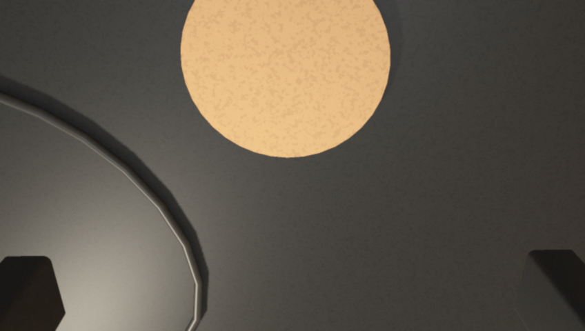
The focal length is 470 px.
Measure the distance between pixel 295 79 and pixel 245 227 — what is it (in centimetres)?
8.8

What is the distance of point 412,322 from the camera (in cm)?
27.6

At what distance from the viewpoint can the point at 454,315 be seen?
27.1cm

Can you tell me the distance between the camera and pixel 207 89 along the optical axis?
0.679 feet

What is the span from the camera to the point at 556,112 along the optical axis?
0.678 ft

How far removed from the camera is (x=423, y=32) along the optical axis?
0.193 m

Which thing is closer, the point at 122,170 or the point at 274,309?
the point at 122,170

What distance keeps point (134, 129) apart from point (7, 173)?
0.076 m

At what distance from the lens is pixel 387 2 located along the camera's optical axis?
0.617 ft

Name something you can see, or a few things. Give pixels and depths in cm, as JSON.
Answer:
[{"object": "coaster", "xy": [285, 70], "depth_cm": 20.1}]

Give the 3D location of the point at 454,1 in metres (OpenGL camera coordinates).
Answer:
(0.064, 0.065, -0.186)

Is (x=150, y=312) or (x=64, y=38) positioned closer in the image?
(x=64, y=38)

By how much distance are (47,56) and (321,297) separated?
187 millimetres

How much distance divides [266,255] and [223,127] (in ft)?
0.266

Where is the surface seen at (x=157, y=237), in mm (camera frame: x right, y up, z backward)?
(-74, -39, -256)

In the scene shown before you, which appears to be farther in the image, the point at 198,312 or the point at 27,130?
the point at 198,312

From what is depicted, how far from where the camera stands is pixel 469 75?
0.201m

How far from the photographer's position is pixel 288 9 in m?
0.188
